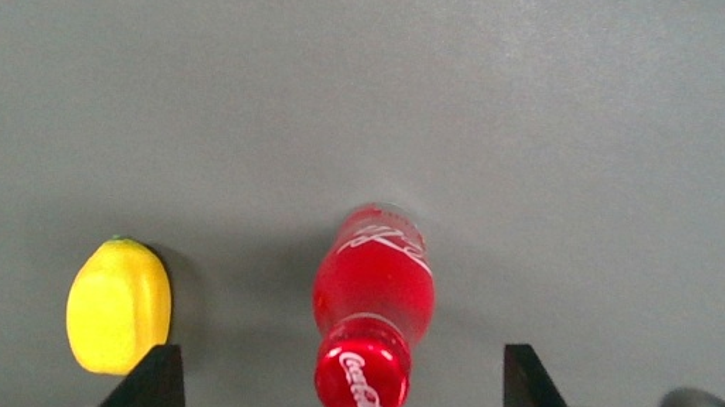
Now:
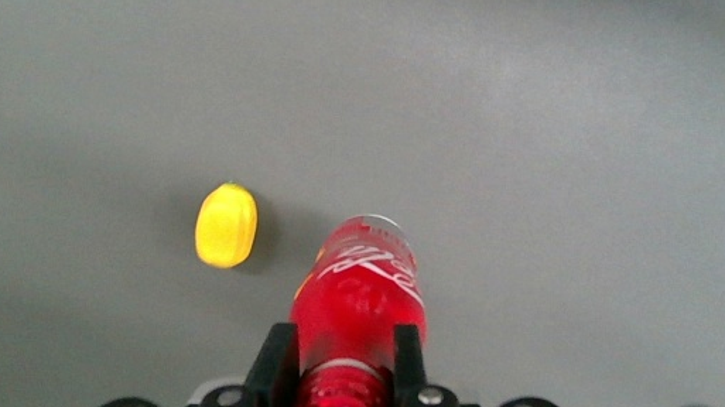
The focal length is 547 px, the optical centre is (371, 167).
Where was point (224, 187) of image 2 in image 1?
[104, 247]
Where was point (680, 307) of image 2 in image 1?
out of view
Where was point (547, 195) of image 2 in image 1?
[616, 186]
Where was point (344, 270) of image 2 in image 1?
moved
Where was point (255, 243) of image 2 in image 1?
[175, 327]
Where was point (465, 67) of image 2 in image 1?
[460, 5]
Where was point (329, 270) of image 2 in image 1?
moved
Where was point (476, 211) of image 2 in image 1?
[511, 226]
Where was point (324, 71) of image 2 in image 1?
[242, 43]
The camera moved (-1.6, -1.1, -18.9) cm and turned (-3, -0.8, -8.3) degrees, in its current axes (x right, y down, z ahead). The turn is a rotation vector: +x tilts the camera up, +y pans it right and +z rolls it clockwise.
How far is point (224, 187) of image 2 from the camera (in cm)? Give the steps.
Match in image 1: (104, 247)
Lens distortion: small
With the camera's turn undone = (104, 247) rotated by (3, 0.8, 8.3) degrees = (108, 179)
Disparity in x = 108 − 224 = -116 px
Pixels from centre = 108 − 371 = -263 px
Depth = (focal length × move right − pixels from centre × move ahead) ÷ disparity = (547 × (-1.6) − (-263) × (-18.9)) ÷ (-116) = (-875.2 − 4970.7) ÷ (-116) = -5845.9 ÷ (-116) = 50.4 cm
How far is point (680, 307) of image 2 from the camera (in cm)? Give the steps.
Match in image 1: out of view, so can't triangulate
Depth ≈ 52.2 cm
